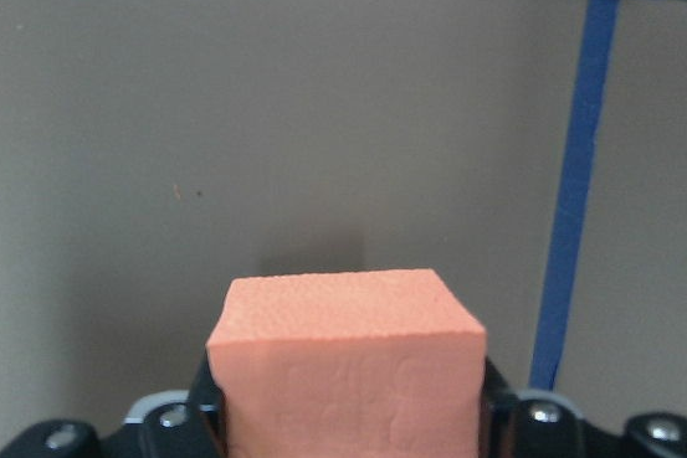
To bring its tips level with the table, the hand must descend 39 mm.
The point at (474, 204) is 0 mm above the table.
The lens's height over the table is 193 mm.
